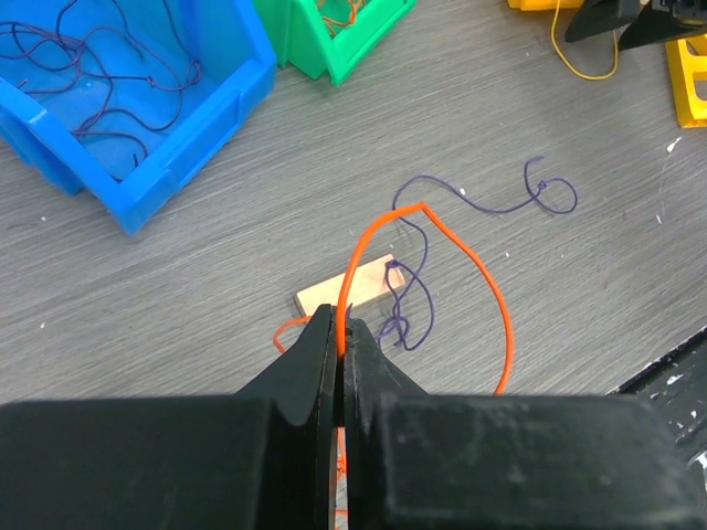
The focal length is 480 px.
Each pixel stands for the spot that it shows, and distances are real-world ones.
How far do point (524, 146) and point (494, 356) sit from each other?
0.621ft

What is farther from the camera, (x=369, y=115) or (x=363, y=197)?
(x=369, y=115)

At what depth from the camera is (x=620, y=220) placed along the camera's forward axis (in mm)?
413

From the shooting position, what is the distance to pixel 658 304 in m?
0.394

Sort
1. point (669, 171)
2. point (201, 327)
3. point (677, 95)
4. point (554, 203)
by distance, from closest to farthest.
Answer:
point (201, 327)
point (554, 203)
point (669, 171)
point (677, 95)

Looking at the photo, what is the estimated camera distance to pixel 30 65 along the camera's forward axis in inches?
13.50

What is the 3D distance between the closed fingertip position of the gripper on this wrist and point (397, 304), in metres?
0.198

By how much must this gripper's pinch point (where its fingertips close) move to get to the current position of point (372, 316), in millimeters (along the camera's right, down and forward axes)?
(18, 18, 191)

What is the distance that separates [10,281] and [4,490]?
333 mm

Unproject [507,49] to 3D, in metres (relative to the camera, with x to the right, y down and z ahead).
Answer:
(0.146, -0.204, 0.450)

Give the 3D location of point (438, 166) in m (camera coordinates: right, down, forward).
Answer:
(0.069, -0.081, 0.392)

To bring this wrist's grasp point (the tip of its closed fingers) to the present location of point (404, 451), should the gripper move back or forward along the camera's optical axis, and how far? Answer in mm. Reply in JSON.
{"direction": "back", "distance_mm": 116}

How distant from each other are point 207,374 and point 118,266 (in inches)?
3.69

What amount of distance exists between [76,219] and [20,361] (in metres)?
0.097

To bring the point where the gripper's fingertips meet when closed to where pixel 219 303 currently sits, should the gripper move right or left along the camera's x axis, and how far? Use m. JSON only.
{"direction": "left", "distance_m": 0.087}

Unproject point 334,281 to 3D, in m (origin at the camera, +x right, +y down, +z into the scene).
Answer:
(-0.013, 0.011, 0.328)

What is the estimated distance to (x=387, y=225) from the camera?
365 mm

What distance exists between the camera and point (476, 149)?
40.6cm

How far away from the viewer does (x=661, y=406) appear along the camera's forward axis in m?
0.364

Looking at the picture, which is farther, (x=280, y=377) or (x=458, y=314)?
(x=458, y=314)

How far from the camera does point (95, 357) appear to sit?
0.295 meters

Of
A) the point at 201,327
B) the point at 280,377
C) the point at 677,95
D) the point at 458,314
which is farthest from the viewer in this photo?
the point at 677,95

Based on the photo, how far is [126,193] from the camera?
0.905ft

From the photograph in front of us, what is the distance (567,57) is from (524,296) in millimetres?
256

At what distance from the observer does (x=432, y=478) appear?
31mm

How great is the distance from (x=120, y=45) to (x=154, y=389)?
26.0 cm

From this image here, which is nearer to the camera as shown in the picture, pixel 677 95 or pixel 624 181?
pixel 624 181
